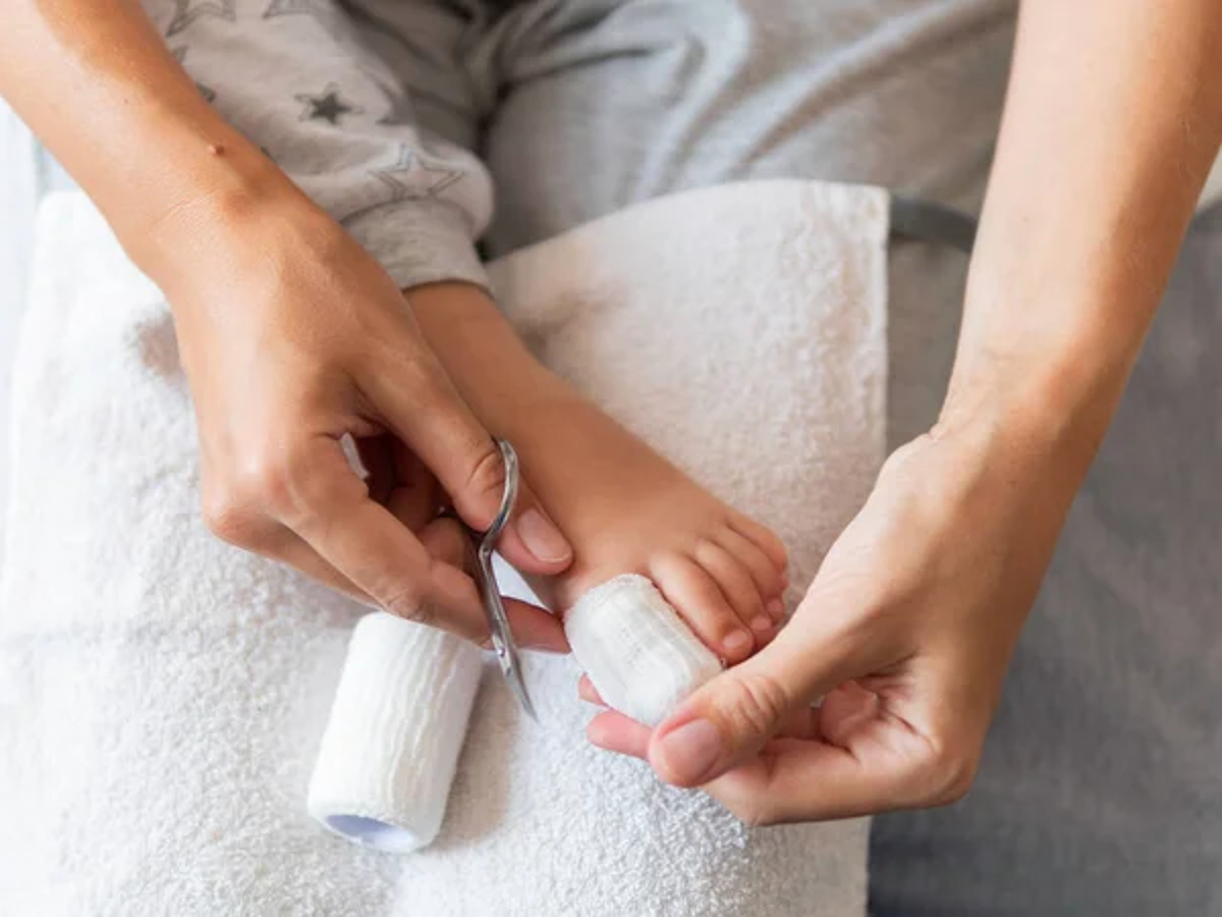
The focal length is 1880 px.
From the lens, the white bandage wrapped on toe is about 53.4 centimetres away.
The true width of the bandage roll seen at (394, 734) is 3.9 centimetres.
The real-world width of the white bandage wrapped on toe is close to 3.1 centimetres.
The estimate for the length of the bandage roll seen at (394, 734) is 6.7 centimetres.
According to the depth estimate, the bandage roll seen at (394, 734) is 54.8 centimetres from the camera.
